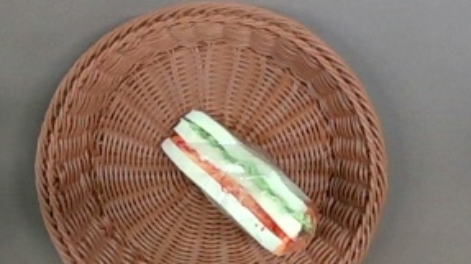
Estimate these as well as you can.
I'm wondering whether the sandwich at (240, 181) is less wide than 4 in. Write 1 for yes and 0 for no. 1
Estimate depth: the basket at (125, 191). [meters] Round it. Roughly 0.58 m.
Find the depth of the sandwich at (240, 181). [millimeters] Depth: 495 mm.
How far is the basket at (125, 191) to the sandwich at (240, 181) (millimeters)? About 132 mm, straight-line.
